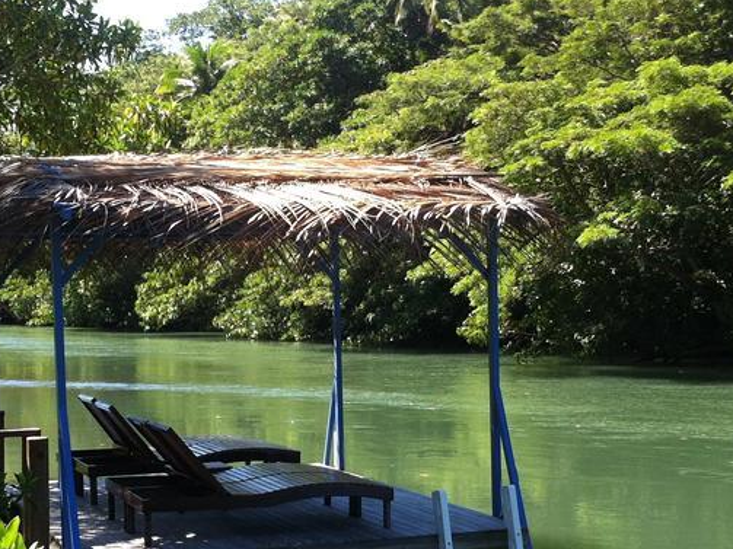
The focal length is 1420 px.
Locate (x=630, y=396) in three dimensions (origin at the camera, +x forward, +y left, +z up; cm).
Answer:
(2291, -419, -196)

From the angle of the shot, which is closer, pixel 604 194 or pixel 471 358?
pixel 604 194

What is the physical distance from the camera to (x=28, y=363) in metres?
33.4

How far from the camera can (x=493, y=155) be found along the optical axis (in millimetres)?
29684

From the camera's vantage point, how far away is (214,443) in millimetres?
10032

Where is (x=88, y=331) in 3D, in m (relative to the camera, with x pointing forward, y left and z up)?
(52.35, 10.39, -2.10)

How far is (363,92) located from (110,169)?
118 feet

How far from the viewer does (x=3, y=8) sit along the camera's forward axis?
1107 centimetres

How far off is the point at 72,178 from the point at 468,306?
2968 centimetres

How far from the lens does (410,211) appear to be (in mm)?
7761

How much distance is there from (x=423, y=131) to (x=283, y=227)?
26.2 metres

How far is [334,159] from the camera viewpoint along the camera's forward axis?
9349mm

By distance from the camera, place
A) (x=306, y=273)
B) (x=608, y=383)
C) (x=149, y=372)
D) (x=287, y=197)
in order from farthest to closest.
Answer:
(x=149, y=372) > (x=608, y=383) > (x=306, y=273) > (x=287, y=197)

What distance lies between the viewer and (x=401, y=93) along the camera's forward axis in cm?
3507

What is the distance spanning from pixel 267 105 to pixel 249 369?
1511cm

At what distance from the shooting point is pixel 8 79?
11.5 m

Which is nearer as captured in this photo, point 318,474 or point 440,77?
point 318,474

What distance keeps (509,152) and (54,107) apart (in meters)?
17.9

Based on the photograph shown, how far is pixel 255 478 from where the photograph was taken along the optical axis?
8.49m

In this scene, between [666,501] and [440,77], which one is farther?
[440,77]

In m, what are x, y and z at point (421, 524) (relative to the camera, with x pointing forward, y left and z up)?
(8.78, -0.34, -1.56)

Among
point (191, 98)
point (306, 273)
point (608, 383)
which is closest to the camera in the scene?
point (306, 273)

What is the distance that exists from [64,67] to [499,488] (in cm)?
516
